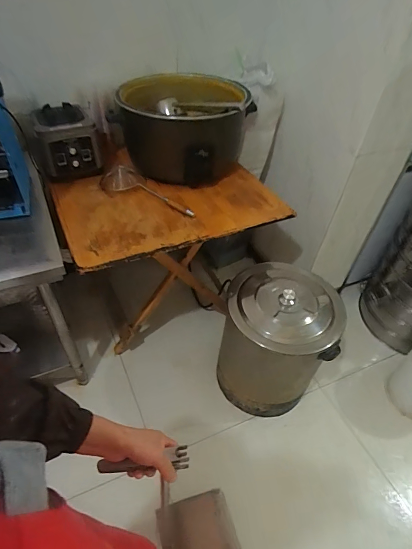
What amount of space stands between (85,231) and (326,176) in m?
1.01

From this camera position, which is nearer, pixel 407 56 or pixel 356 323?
pixel 407 56

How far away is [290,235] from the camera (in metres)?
1.76

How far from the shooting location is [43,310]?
51.41 inches

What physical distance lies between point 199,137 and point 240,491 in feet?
4.23

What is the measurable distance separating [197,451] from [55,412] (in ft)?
3.40

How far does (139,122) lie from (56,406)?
1.07 metres

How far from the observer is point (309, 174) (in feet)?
5.15

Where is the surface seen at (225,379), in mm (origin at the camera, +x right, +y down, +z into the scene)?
(82, 441, 1471)

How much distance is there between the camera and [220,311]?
5.621 feet

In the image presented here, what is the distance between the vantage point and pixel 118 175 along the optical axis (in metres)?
1.33

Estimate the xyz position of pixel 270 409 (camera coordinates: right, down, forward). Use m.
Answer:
(0.260, 0.548, 1.424)

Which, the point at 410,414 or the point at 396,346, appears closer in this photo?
the point at 410,414

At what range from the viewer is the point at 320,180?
155.3cm

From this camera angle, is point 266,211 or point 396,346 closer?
point 266,211

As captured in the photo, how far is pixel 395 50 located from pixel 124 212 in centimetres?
96.2

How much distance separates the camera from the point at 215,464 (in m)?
1.33

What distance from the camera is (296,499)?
131.3cm

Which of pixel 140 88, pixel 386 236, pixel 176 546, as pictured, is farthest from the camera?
pixel 386 236

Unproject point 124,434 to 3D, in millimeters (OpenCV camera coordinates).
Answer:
(-114, 224, 484)

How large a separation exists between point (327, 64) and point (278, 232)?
74.4 cm

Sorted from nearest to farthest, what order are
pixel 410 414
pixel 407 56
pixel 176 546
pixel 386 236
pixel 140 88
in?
pixel 176 546 < pixel 407 56 < pixel 140 88 < pixel 410 414 < pixel 386 236

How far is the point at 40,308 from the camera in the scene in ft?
4.29
